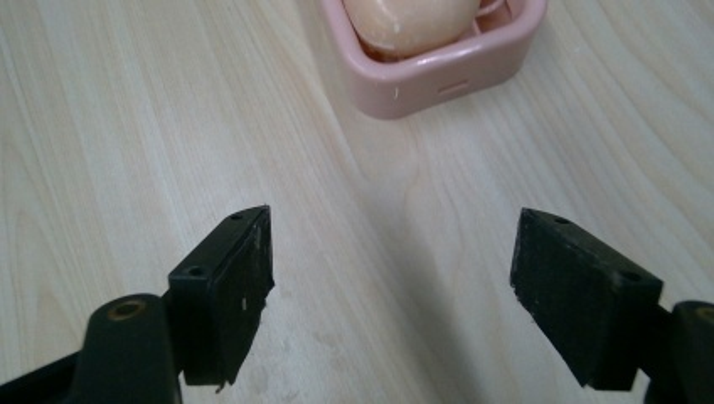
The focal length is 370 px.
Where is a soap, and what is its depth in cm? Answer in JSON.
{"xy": [408, 22], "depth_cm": 13.8}
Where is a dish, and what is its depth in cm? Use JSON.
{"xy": [438, 63], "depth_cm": 14.1}
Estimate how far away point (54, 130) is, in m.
0.19
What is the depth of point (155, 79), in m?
0.19
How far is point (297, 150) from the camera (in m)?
0.17
